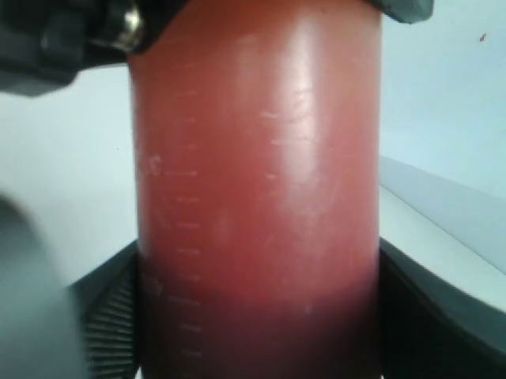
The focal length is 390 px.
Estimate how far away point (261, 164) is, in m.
0.078
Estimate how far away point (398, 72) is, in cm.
40.1
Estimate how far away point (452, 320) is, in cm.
7.0
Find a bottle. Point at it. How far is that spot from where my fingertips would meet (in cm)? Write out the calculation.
Where the fingertips would meet: pixel (257, 283), depth ≈ 12.0 cm
Bottle: pixel (253, 197), depth ≈ 7.8 cm
Forward = object depth - fingertip depth = 7.8 - 12.0 = -4.2 cm
Right of the fingertips ≈ -0.1 cm
Down from the fingertips ≈ -2.9 cm
Total distance = sqrt(forward^2 + right^2 + down^2) = sqrt((-4.2)^2 + (-0.1)^2 + (-2.9)^2) = 5.1 cm
